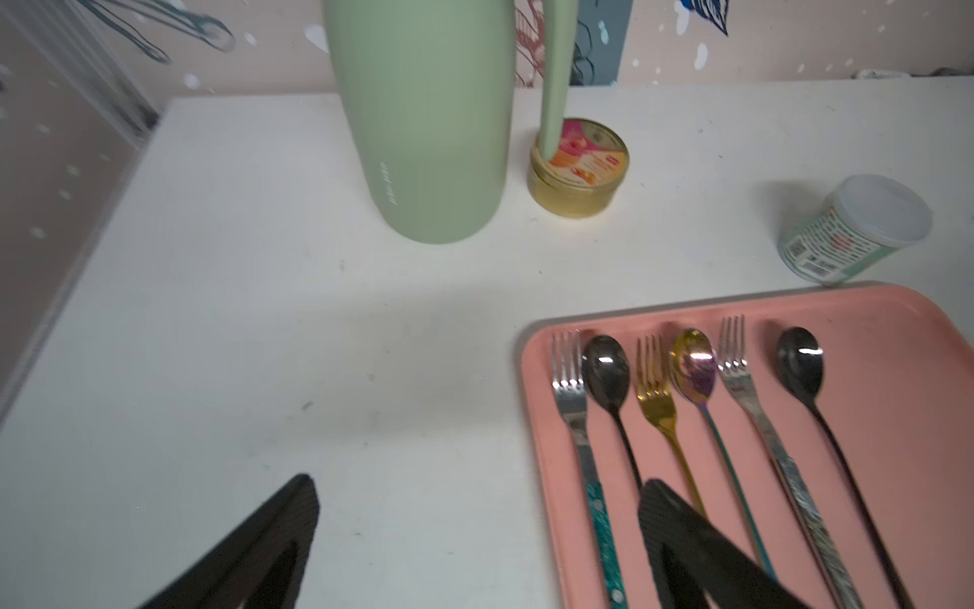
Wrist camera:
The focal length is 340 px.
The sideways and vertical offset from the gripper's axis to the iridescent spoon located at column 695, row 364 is 16.7 centimetres right and 7.6 centimetres down.
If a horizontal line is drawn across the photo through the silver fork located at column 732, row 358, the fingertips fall below it.
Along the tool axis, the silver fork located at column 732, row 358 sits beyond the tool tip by 17.2 centimetres.
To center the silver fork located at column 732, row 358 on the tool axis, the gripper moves 21.2 centimetres right and 8.5 centimetres down.
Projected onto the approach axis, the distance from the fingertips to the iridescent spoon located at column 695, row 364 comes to 15.3 centimetres.
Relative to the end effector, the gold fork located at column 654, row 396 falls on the right.
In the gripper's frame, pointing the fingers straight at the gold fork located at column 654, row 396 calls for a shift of 13.6 centimetres right and 9.8 centimetres down.
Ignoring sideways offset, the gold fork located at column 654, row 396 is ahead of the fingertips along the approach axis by 14.4 centimetres.
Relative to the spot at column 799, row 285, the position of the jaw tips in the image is lower.
